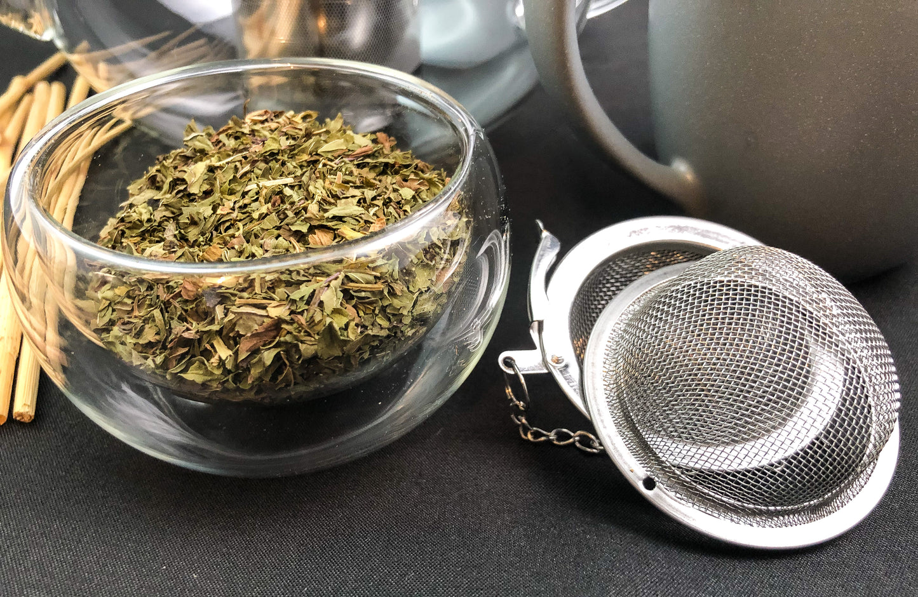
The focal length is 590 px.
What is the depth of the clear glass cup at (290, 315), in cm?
9.5
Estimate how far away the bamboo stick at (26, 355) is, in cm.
11.0
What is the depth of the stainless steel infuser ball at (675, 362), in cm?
10.0
